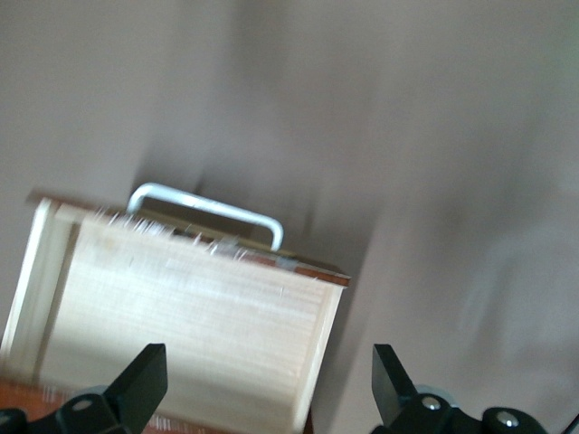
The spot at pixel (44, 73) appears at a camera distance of 48.9 cm.
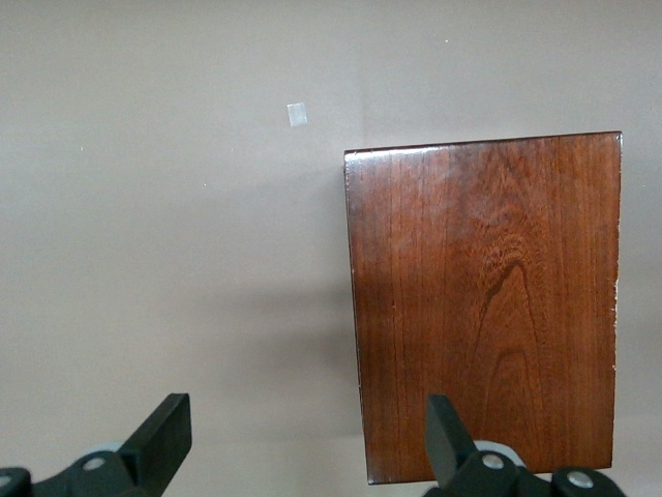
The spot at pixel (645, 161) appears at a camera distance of 57.3 cm.
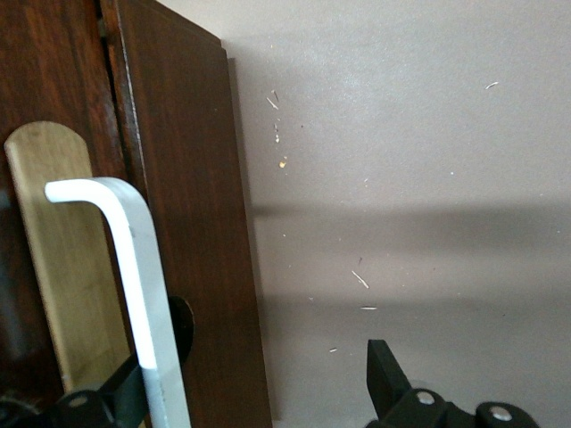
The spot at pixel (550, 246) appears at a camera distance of 21.1 cm.
